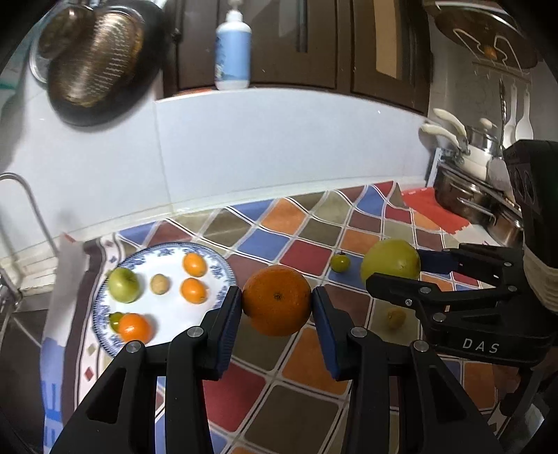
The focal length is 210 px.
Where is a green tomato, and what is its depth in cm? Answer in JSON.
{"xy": [340, 262], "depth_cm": 29.1}
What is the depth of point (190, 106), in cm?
27.0
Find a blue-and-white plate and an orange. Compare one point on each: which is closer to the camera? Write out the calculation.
Blue-and-white plate: at (169, 313), depth ≈ 23.4 cm
Orange: at (276, 293), depth ≈ 10.7 cm
Depths: 10.7 < 23.4
Closer to the camera: orange
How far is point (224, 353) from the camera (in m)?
0.073
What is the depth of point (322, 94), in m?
0.326
